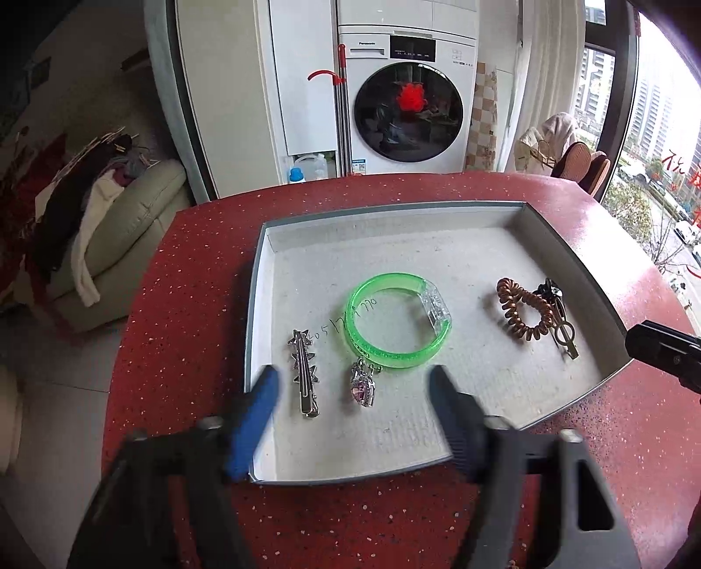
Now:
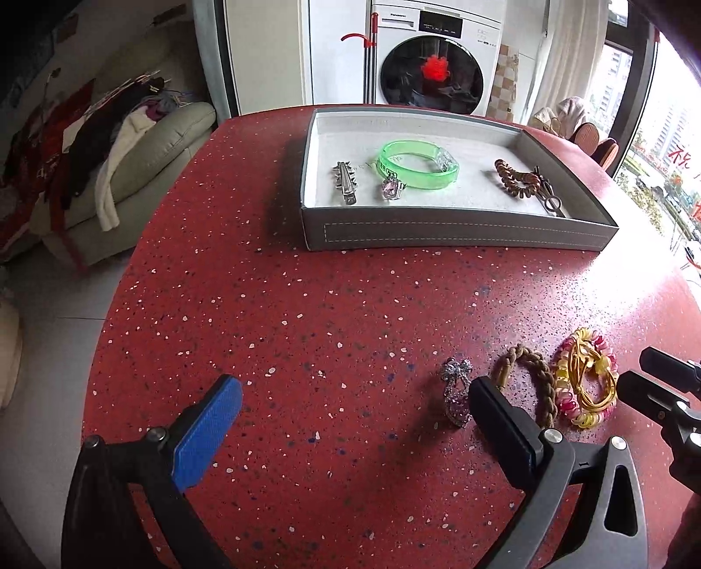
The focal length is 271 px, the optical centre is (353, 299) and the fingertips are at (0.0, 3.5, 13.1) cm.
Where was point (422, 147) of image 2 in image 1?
[403, 279]
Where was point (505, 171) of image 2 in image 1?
[510, 298]
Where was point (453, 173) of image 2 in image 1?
[444, 337]
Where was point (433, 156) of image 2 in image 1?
[417, 291]
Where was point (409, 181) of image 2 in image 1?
[386, 362]
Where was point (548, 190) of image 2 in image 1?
[561, 312]
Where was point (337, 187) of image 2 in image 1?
[295, 381]
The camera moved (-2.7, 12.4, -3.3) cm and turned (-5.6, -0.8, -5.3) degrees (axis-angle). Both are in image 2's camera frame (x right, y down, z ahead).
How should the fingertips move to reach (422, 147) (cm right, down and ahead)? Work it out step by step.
Match in image 1: (403, 279)
Lens distortion: too large to triangulate
Depth ≈ 23.7 cm
Right of the camera ≈ 7.0 cm
Down from the camera ≈ -15.4 cm
Offset = (right, down, depth) − fingertips = (7.0, -15.4, 23.7) − (0.0, 3.5, 13.1) = (7.0, -18.9, 10.6) cm
Would the fingertips close on that exact spot? no
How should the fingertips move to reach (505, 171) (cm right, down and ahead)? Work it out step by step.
Match in image 1: (510, 298)
Lens distortion: too large to triangulate
Depth ≈ 21.5 cm
Right of the camera ≈ 15.1 cm
Down from the camera ≈ -12.6 cm
Offset = (right, down, depth) − fingertips = (15.1, -12.6, 21.5) − (0.0, 3.5, 13.1) = (15.1, -16.1, 8.4) cm
Would the fingertips close on that exact spot? no
